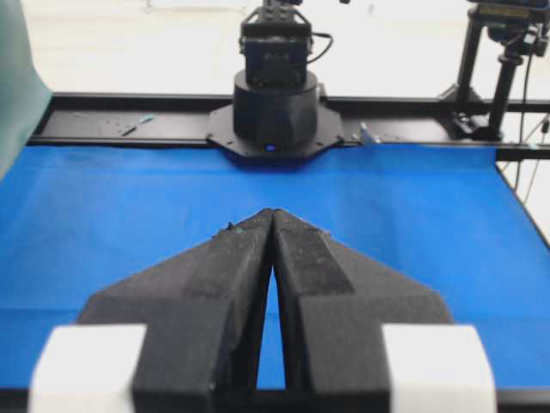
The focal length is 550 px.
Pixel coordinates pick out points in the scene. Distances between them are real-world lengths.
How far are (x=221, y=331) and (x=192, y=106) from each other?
86.8 centimetres

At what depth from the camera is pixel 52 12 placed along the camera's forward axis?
3319mm

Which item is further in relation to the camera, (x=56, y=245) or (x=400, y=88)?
(x=400, y=88)

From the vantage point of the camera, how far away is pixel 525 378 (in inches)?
18.61

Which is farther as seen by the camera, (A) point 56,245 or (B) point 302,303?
(A) point 56,245

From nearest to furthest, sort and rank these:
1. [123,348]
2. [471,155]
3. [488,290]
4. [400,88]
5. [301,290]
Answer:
[123,348] → [301,290] → [488,290] → [471,155] → [400,88]

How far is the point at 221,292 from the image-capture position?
96mm

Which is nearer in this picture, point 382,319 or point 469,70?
point 382,319

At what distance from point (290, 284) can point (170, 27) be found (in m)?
3.20

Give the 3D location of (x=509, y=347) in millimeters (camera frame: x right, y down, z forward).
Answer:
(225, 133, 502)

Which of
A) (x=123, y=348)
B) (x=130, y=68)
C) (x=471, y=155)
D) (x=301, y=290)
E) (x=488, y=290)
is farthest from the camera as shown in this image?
(x=130, y=68)

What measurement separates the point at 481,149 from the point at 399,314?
0.75 metres

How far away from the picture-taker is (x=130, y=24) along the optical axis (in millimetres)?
3136

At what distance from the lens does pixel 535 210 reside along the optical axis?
0.69 metres

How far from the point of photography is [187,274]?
0.10m

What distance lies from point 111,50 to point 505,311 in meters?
2.59

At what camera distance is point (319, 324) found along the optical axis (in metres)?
0.09

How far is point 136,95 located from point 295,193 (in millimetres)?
380

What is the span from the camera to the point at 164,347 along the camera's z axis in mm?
79

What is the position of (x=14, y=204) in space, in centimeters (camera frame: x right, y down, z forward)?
(-31.4, 0.2, 68.3)

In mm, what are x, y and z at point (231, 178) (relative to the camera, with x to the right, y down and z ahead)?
(-45, -32, 736)

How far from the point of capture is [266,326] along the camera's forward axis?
1.707ft

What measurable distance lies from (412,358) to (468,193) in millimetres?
688
